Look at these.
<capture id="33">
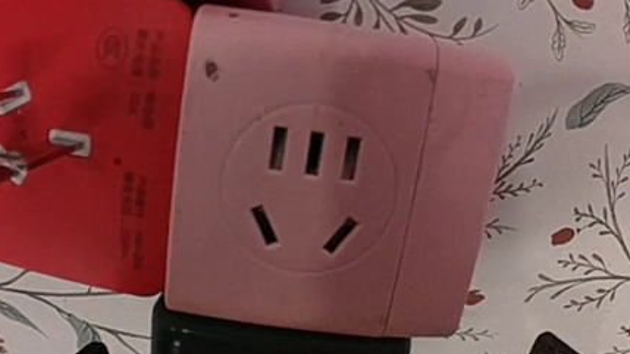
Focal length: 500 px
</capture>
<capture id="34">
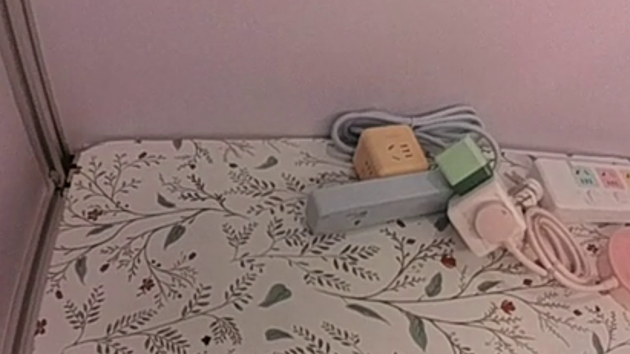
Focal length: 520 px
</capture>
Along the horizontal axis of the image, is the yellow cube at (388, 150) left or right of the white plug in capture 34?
Left
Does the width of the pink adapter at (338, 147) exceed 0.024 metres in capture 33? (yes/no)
Yes
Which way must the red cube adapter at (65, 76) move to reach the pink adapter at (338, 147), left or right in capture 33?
Right
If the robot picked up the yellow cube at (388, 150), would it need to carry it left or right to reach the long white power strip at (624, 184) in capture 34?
Right
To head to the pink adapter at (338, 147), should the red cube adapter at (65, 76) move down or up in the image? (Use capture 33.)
Down
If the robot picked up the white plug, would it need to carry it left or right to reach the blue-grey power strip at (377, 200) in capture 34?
Left
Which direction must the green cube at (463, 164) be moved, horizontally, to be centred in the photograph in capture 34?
Left
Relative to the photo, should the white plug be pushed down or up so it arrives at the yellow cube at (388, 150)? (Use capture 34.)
Up
